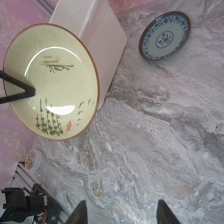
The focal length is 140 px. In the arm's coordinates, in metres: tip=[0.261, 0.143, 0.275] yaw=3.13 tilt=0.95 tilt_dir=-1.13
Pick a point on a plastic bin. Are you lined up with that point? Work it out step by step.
Plastic bin: at (103, 44)
Spot straight below the gripper: (187, 192)
Gap right in the image ~ -0.160 m
Gap up in the image ~ 0.380 m
Image right, in the arm's axes = (cos(yaw), sin(yaw)) = (cos(3.13), sin(3.13)) = (-1.000, 0.012)
Image up, in the arm's axes = (-sin(yaw), cos(yaw)) = (-0.012, -1.000)
Move = gap right * image right + gap up * image up = -0.160 * (-1.000, 0.012) + 0.380 * (-0.012, -1.000) = (0.155, -0.382) m
New position = tip + move = (0.261, 0.143) + (0.155, -0.382) = (0.416, -0.239) m
Distance to move = sqrt(0.155**2 + (-0.382)**2) = 0.412 m
Lined up (within 0.02 m)? 0.412 >= 0.02, so no
